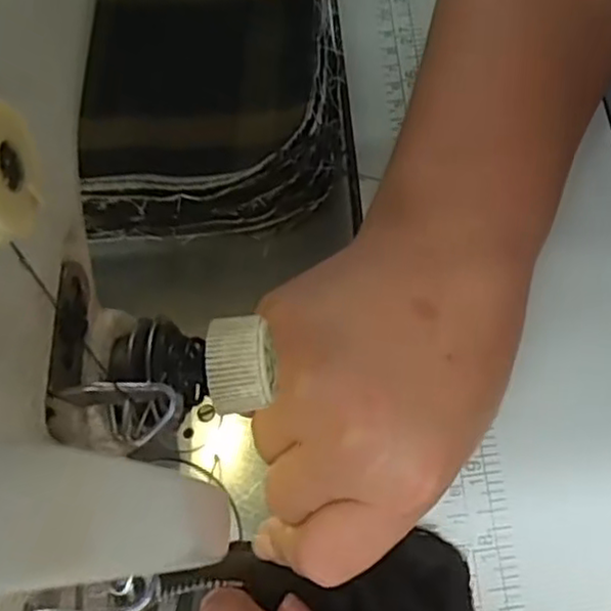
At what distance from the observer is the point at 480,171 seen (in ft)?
0.72

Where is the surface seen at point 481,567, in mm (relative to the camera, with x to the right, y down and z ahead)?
(63, 92, 242)

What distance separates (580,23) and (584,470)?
0.564ft

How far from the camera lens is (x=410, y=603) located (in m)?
0.23

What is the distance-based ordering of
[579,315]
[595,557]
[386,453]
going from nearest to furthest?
[386,453] → [595,557] → [579,315]

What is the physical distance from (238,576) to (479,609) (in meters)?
0.08

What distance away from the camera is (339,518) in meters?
0.20

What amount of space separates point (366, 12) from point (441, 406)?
208mm

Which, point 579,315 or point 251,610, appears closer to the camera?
point 251,610

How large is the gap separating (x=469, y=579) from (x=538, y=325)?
9.7 cm

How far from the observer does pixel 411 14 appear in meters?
0.31

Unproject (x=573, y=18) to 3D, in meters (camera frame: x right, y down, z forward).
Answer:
(0.104, -0.111, 0.242)

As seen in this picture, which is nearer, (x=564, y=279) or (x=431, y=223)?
(x=431, y=223)

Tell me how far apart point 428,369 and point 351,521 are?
48 mm

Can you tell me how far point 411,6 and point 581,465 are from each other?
221 millimetres

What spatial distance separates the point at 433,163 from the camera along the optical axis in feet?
0.73

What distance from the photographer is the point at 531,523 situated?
244 millimetres

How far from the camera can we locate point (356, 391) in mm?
190

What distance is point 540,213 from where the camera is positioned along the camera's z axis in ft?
0.75

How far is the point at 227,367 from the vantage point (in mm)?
141

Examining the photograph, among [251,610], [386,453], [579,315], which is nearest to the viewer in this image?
[386,453]

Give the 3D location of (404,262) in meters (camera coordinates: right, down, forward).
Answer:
(0.032, -0.014, 0.213)

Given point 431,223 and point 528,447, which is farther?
point 528,447
